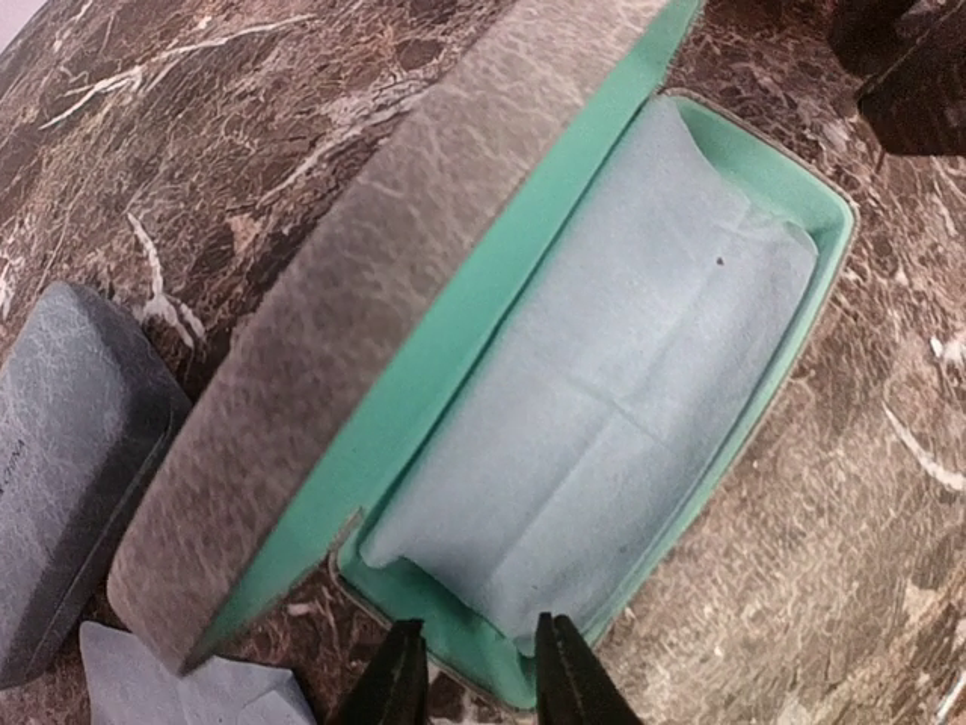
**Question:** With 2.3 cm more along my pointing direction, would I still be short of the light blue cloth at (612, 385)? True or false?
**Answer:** true

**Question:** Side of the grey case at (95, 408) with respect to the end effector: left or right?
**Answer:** It's left for the grey case.

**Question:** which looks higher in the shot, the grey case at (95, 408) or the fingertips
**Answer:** In the shot, the grey case at (95, 408) appears higher than the fingertips.

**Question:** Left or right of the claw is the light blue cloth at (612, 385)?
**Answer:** Right for the light blue cloth at (612, 385).

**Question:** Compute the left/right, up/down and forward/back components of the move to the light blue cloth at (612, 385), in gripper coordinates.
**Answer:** The gripper should go 3.2 cm right, 3.1 cm up and 5.0 cm forward.

